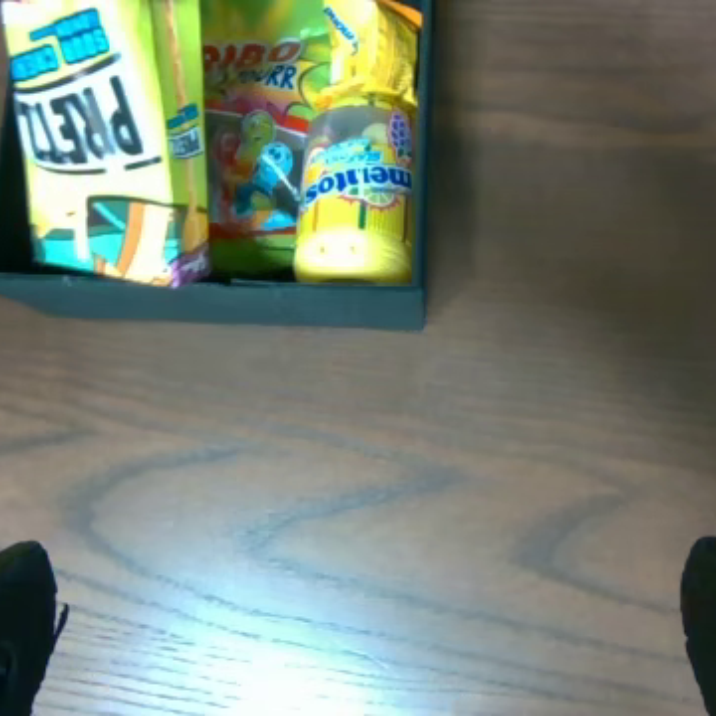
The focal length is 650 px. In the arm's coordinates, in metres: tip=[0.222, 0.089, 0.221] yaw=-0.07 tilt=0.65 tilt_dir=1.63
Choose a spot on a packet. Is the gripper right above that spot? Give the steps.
Packet: at (106, 52)
Going straight down, the gripper lands at: (403, 523)
Error right in the image ≈ -0.113 m
Error up in the image ≈ 0.182 m
Image right, in the arm's axes = (cos(yaw), sin(yaw)) = (cos(-0.07), sin(-0.07)) = (0.998, -0.070)
Image up, in the arm's axes = (-sin(yaw), cos(yaw)) = (0.070, 0.998)
Move = error right × image right + error up × image up = -0.113 × (0.998, -0.070) + 0.182 × (0.070, 0.998) = (-0.100, 0.190) m
Target = tip + move = (0.222, 0.089) + (-0.100, 0.190) = (0.122, 0.279) m
Length of the move = √((-0.100)² + 0.190²) = 0.215 m
Lined up (within 0.02 m)? 0.215 ≥ 0.02, so no
